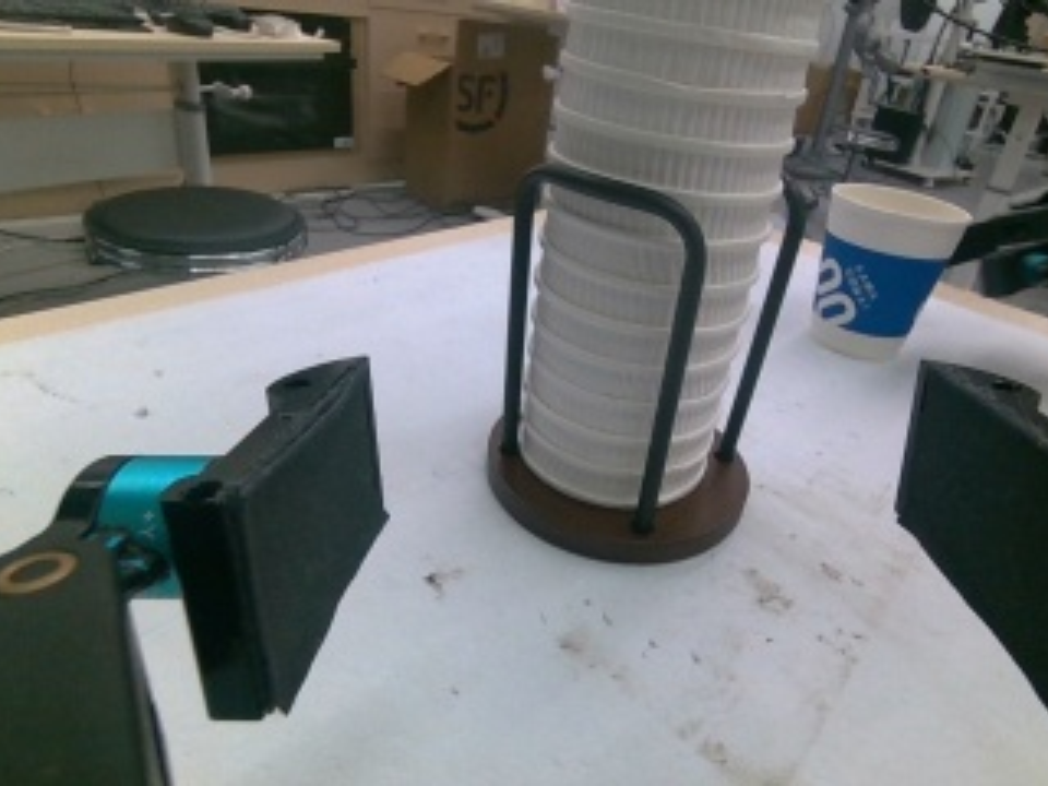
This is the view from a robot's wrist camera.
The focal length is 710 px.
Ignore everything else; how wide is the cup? 0.064 meters
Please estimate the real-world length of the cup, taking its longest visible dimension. 0.108 meters
